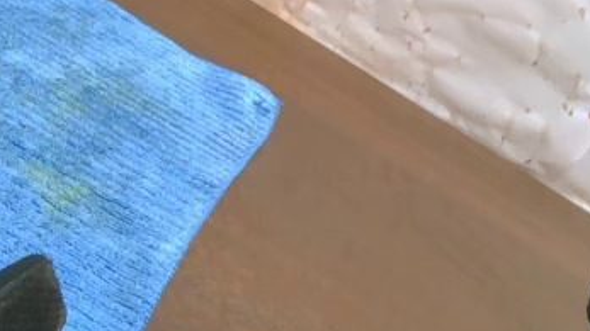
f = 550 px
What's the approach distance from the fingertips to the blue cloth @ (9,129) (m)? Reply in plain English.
Roughly 0.185 meters.
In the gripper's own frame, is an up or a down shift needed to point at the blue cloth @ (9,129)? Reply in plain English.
Move the gripper down.
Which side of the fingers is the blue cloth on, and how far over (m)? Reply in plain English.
I'd say 0.185 meters to the left.
